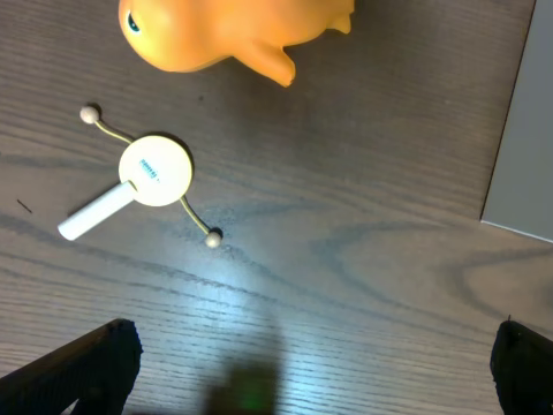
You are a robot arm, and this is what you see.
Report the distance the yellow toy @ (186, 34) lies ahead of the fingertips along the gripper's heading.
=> I'd say 161 mm.
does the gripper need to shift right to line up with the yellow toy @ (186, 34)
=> No
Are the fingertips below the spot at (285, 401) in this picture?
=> No.
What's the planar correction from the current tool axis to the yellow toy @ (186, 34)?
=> Go 70 mm to the left and 68 mm up.
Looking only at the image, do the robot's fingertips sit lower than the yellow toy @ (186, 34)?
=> Yes.
